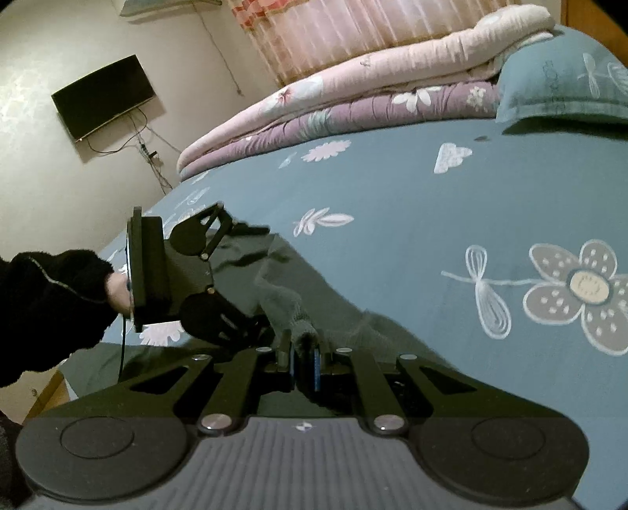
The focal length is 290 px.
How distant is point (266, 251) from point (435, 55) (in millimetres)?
651

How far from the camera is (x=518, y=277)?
0.234 metres

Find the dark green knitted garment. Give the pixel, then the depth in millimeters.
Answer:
(314,290), 345 millimeters

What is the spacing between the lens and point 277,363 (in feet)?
0.330

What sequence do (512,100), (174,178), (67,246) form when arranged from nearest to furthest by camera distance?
1. (512,100)
2. (67,246)
3. (174,178)

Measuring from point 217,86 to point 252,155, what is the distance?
1747 millimetres

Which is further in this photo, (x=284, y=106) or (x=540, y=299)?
(x=284, y=106)

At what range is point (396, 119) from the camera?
2.316 feet

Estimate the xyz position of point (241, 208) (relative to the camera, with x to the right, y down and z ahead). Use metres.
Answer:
(-0.153, -0.148, 0.685)

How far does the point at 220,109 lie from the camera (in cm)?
230.5

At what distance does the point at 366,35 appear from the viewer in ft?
5.547

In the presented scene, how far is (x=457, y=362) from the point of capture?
0.687 ft

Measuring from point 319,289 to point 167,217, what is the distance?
33.71 inches

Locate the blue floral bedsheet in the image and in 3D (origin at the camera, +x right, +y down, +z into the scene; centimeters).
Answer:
(432,220), at (16.7, -6.6, 35.8)

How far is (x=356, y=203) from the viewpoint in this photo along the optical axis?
1.540ft

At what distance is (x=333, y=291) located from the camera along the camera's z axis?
336mm

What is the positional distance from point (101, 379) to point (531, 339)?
1.939 feet

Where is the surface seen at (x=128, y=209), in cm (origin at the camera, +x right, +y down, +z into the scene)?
(-126.7, -43.6, 180.4)

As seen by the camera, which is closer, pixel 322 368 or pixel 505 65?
pixel 322 368
